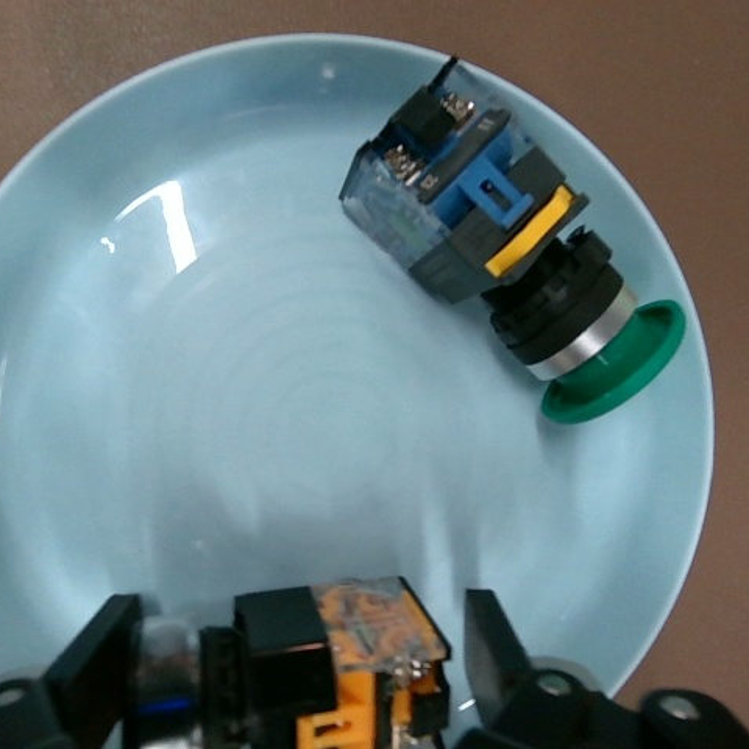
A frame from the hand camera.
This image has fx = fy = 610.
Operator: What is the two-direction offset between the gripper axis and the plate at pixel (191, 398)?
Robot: 2.8 cm left and 5.9 cm up
